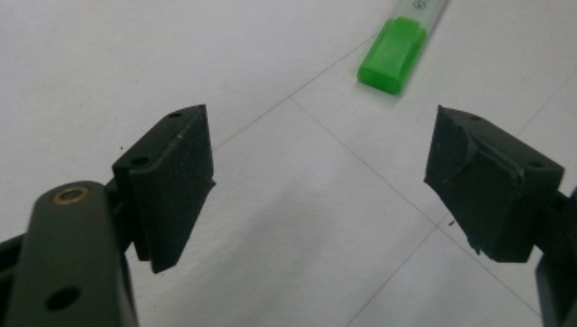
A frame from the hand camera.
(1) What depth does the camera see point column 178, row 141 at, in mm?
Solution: about 86 millimeters
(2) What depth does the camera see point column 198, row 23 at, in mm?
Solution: about 194 millimeters
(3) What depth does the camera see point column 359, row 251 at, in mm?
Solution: about 128 millimeters
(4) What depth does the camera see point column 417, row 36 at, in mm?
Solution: about 167 millimeters
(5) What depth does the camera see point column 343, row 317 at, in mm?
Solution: about 117 millimeters
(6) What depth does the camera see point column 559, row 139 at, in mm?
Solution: about 147 millimeters
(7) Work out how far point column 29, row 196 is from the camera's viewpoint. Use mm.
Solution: about 145 millimeters
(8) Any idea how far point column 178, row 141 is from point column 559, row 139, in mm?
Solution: about 168 millimeters
